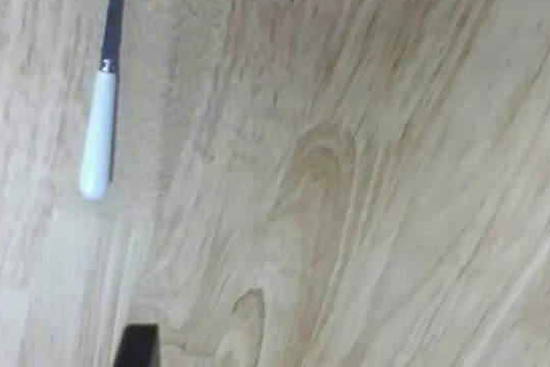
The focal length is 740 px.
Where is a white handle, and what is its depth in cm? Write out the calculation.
Pixel: (96, 156)
Edges: (92, 199), (106, 72)
Apparent span = sqrt((106 - 92)**2 + (199 - 72)**2) = 128 px
True span ~ 6.0 cm
Distance from the camera = focal length * true span / apparent span = 740 * 6.0 / 128 = 34.7 cm
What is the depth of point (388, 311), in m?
0.403
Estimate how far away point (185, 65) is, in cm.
32.7
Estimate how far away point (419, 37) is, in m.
0.326
